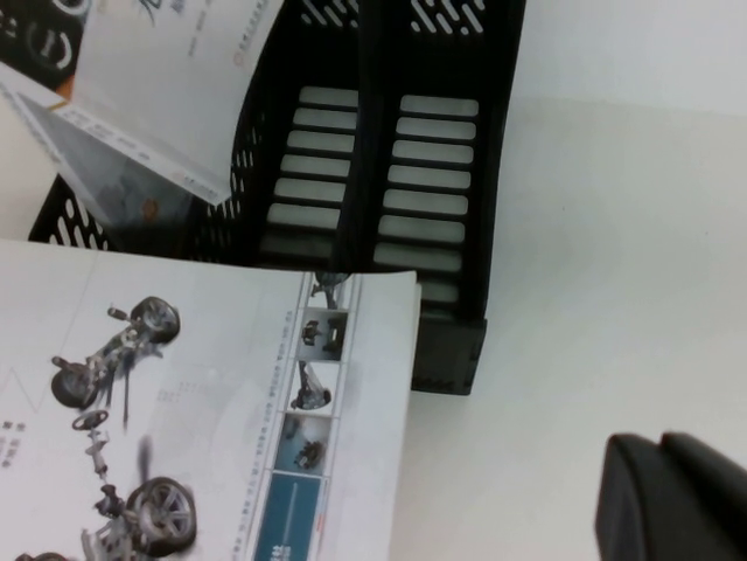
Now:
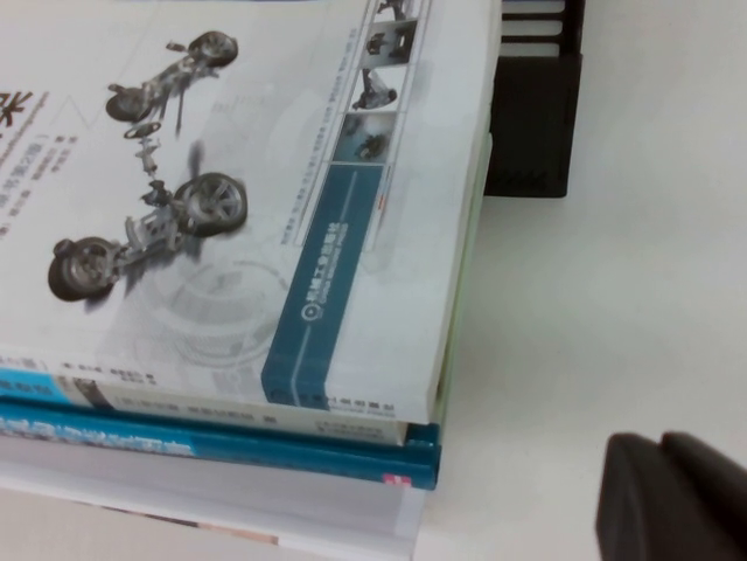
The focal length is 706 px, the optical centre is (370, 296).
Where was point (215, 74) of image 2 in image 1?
[158, 352]
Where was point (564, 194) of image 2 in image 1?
[468, 394]
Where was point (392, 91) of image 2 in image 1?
[327, 392]
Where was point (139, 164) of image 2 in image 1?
[90, 463]
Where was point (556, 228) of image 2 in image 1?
[461, 427]
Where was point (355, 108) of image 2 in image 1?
[293, 407]
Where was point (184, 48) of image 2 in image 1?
[126, 316]
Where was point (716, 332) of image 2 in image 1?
[592, 541]
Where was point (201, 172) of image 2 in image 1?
[150, 476]
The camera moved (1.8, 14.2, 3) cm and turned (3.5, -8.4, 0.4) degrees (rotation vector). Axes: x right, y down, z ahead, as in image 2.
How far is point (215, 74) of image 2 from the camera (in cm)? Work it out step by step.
Match in image 1: (158, 352)
Lens distortion: small
Corrected for the turn = (158, 352) rotated by (-3.5, 8.4, -0.4) degrees = (266, 394)
Disparity in y = 394 - 74 = 320 px
Pixels from centre = 394 - 296 = 98 px
Depth = (focal length * move down - pixels from centre * move ahead) / disparity = (706 * 14.2 - 98 * 3) / 320 = (10025.2 - 294) / 320 = 9731.2 / 320 = 30.4 cm
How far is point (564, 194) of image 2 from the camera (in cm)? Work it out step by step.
Match in image 1: (468, 394)
Lens distortion: small
Corrected for the turn = (468, 394) rotated by (-3.5, 8.4, -0.4) degrees = (579, 441)
Disparity in y = 441 - 194 = 247 px
Pixels from centre = 441 - 296 = 145 px
Depth = (focal length * move down - pixels from centre * move ahead) / disparity = (706 * 14.2 - 145 * 3) / 247 = (10025.2 - 435) / 247 = 9590.2 / 247 = 38.8 cm
